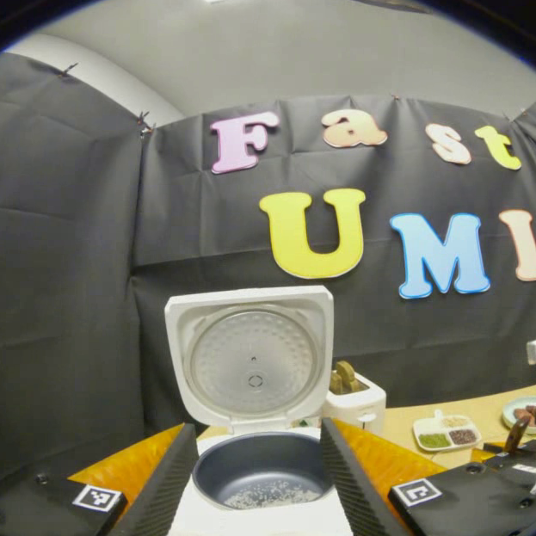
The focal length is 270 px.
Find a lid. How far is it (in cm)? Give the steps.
Location: (251, 335)
Opposite edges: (174, 368), (330, 352)
Size in pixels = sqrt((330 - 174)^2 + (368 - 352)^2) = 157 px
Physical size: about 25.7 cm
Distance from the camera = focal length * physical size / size in pixels = 270 * 25.7 / 157 = 44.2 cm
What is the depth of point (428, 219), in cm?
77.5
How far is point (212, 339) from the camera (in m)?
0.423
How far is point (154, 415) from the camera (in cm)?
102.0
